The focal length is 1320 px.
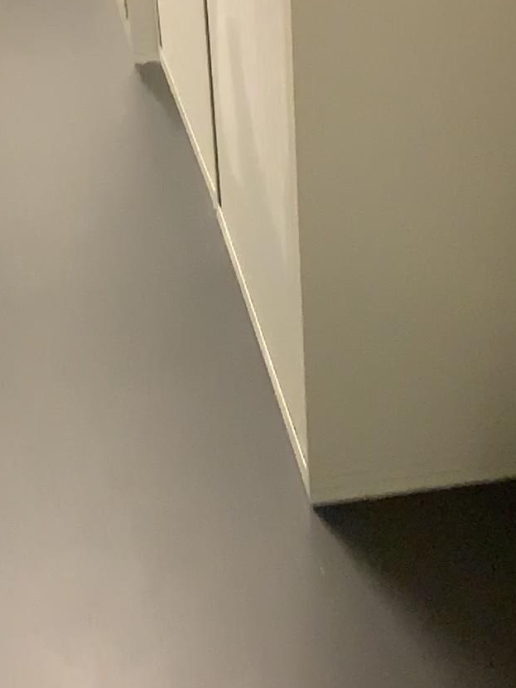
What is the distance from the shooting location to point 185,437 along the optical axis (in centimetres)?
221

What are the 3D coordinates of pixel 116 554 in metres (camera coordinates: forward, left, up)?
(1.97, 0.21, -0.32)

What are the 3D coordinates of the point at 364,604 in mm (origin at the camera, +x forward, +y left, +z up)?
(1869, -149, -365)

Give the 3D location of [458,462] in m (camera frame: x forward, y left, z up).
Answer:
(2.09, -0.31, -0.18)

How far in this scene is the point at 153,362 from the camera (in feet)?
7.86

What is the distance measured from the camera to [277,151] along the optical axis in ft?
6.54

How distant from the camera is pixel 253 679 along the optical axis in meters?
1.76

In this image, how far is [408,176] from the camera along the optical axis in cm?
180

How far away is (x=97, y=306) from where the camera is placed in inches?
101

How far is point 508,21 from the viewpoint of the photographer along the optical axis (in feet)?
5.59

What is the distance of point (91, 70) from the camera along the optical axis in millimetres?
3655

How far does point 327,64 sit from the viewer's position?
1.70 m
